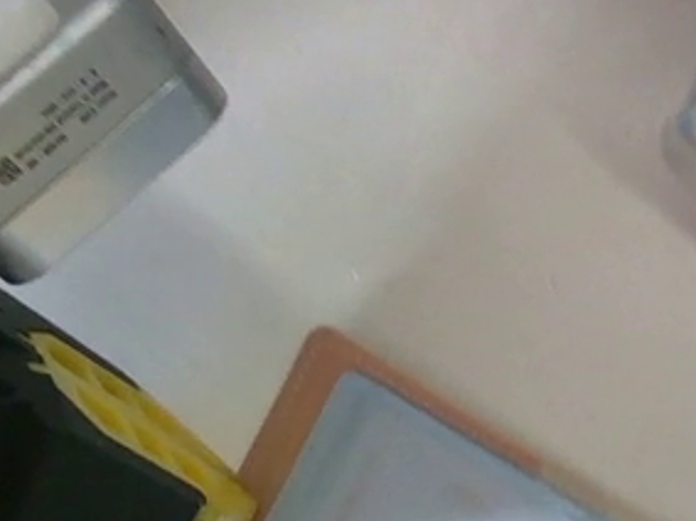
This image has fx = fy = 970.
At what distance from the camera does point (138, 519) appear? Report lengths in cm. About 16.9 cm from the camera.
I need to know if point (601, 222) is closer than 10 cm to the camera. No
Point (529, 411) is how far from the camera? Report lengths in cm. 19.9 cm or so.
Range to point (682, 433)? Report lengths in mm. Depth: 186 mm.
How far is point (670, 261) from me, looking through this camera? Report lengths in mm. Close to 190 mm.
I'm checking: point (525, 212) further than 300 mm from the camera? No
